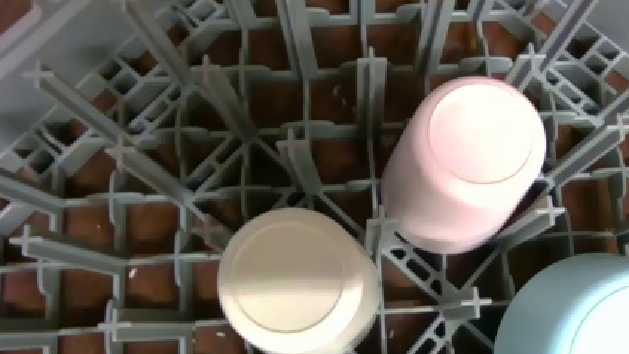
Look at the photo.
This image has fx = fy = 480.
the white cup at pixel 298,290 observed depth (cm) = 19
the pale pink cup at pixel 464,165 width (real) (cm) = 6
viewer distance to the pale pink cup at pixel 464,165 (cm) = 20
